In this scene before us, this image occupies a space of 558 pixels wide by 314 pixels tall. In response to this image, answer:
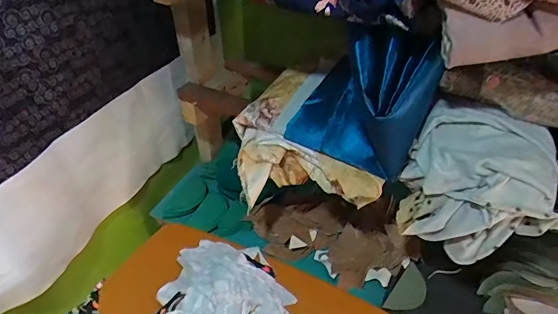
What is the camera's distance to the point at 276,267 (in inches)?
26.09

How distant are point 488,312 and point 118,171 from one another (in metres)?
0.73

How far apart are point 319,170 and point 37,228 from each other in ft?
1.53

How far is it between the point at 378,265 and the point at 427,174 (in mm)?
278

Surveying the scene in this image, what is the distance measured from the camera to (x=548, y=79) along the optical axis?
520 mm

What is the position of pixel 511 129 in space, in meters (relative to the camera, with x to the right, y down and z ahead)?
(0.299, -0.035, 0.535)

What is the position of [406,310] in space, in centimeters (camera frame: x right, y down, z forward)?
(22.3, 26.8, 72.4)

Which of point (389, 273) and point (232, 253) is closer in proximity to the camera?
point (232, 253)

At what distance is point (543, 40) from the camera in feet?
1.42

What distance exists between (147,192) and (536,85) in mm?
797

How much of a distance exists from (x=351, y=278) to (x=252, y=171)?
0.931 ft

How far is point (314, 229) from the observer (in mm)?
826

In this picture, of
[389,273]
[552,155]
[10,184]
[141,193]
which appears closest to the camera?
[552,155]

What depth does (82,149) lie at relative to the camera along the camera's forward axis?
29.20 inches

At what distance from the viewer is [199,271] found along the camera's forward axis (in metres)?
0.66

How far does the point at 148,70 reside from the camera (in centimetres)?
82.3

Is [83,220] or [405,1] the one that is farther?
[83,220]

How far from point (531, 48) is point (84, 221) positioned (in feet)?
2.48

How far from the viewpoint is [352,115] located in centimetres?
61.5

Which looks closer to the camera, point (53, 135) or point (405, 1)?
point (405, 1)

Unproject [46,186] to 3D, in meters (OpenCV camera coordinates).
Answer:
(-0.382, 0.049, 0.679)

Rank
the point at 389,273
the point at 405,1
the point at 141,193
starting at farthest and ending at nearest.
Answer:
the point at 141,193
the point at 389,273
the point at 405,1

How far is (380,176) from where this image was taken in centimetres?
58.4
